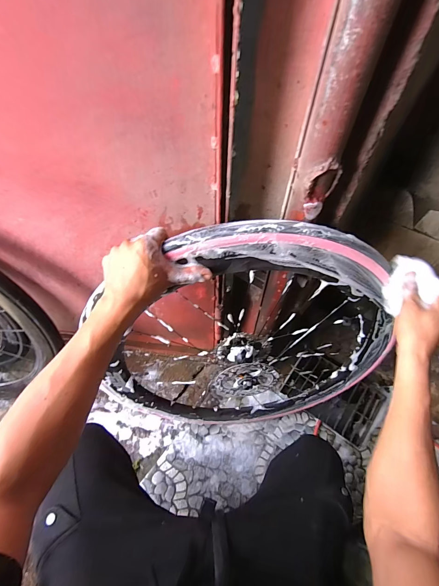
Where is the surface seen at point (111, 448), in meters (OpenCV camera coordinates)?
(-0.205, 0.301, 0.525)

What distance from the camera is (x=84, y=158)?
45.3cm

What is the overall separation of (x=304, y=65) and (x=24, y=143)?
1.257 ft

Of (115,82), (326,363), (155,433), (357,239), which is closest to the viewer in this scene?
(115,82)

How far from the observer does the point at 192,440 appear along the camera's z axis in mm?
829

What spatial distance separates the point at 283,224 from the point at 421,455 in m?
0.355

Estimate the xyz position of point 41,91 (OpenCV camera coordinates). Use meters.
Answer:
(-0.213, -0.237, 0.389)

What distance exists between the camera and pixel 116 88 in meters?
0.376

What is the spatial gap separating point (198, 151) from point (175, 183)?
0.062 metres

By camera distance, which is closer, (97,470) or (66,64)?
(66,64)

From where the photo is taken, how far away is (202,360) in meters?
1.012

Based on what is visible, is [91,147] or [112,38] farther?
[91,147]

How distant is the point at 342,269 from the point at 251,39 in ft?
1.045

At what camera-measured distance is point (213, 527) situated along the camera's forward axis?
45.7 cm

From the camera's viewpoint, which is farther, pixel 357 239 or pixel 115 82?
pixel 357 239

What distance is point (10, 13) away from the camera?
0.333m

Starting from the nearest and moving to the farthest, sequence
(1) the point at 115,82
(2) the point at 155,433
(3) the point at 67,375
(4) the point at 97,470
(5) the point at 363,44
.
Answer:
(5) the point at 363,44 < (3) the point at 67,375 < (1) the point at 115,82 < (4) the point at 97,470 < (2) the point at 155,433

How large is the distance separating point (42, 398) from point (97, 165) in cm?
33.3

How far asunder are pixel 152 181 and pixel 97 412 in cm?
76.0

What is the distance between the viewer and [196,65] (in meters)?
0.352

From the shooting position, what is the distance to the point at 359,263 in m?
0.457

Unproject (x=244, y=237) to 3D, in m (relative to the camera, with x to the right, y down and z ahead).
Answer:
(0.035, -0.071, 0.409)

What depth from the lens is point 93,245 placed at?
1.977 feet
